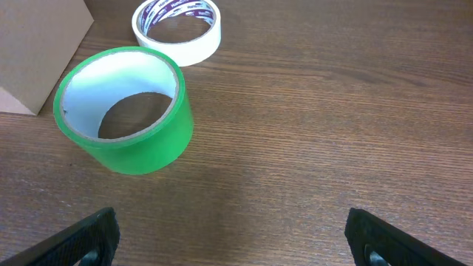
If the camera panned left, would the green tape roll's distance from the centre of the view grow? no
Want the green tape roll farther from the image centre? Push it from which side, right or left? right
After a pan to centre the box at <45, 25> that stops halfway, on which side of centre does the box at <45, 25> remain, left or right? left
